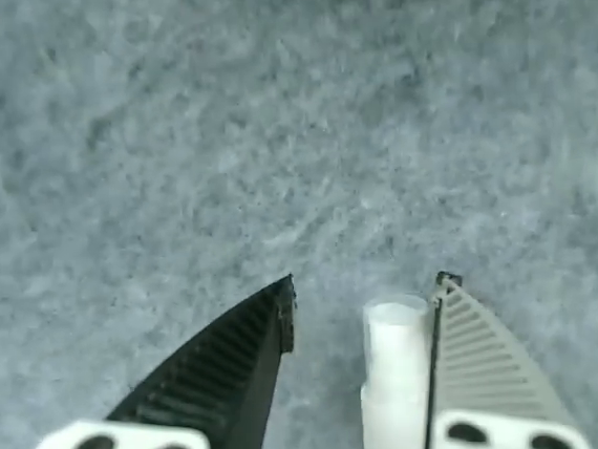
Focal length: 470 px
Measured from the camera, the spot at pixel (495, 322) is 108 mm away.
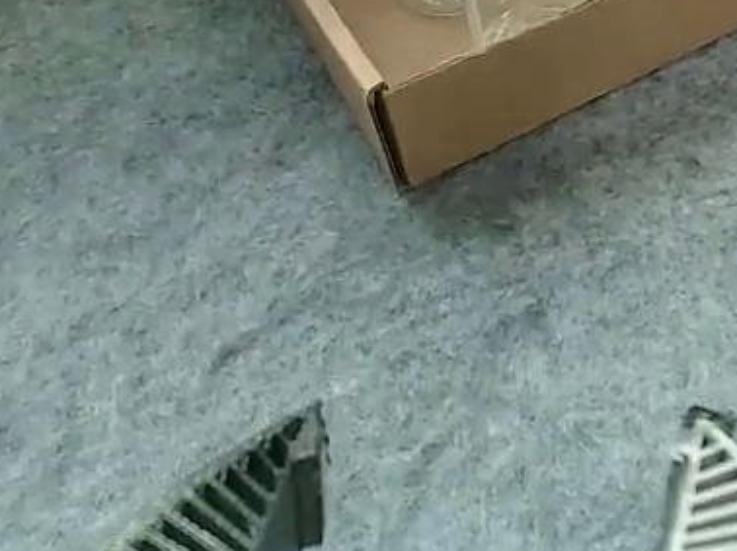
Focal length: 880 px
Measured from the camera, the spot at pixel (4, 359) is 247 mm away.
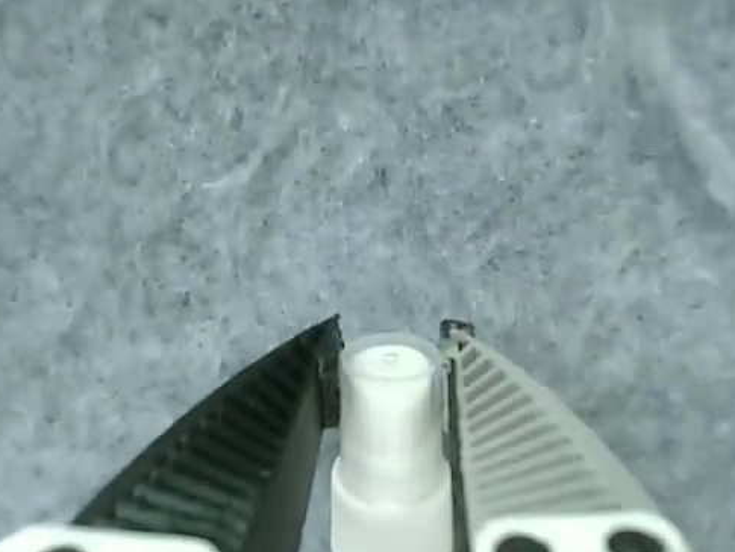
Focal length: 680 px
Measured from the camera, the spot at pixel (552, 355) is 135 mm away.
